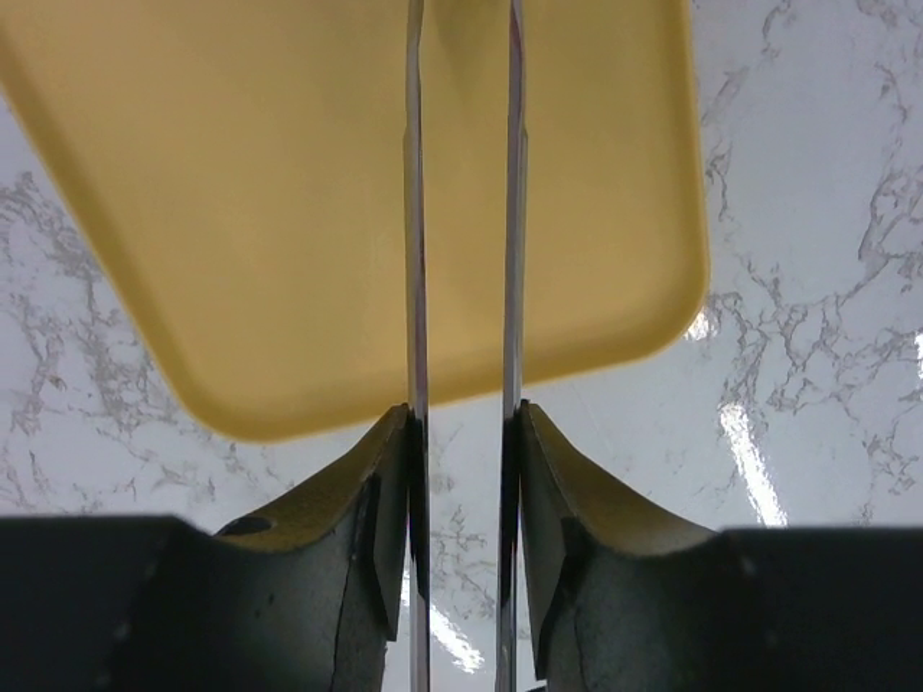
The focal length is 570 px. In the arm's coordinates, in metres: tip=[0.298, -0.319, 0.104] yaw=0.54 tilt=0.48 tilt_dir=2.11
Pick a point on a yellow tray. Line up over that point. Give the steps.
Yellow tray: at (217, 137)
Where the gripper would land: (466, 309)
Error right in the image ~ -0.088 m
Error up in the image ~ 0.068 m
Image right, in the arm's axes = (cos(yaw), sin(yaw)) = (cos(0.54), sin(0.54)) = (0.858, 0.514)
Image up, in the arm's axes = (-sin(yaw), cos(yaw)) = (-0.514, 0.858)
Move = error right * image right + error up * image up = -0.088 * (0.858, 0.514) + 0.068 * (-0.514, 0.858) = (-0.110, 0.013) m
Target = tip + move = (0.298, -0.319) + (-0.110, 0.013) = (0.188, -0.306) m
Distance to move = sqrt((-0.110)**2 + 0.013**2) = 0.111 m
Lined up already (within 0.02 m)? 0.111 >= 0.02, so no
